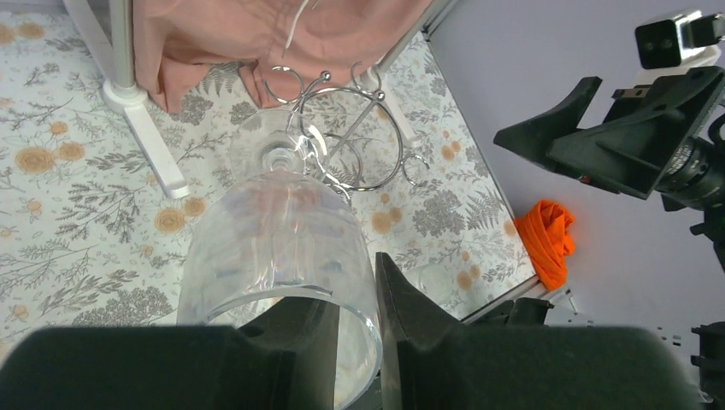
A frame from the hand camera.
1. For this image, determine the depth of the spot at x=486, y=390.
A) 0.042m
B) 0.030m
B)
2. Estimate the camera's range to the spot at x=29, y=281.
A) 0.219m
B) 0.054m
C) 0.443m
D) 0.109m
C)
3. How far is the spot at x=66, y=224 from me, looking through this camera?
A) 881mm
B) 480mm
B)
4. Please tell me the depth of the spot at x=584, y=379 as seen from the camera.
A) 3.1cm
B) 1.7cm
A)
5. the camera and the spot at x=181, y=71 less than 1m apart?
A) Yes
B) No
A)
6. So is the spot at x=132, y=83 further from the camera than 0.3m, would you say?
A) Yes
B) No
A)
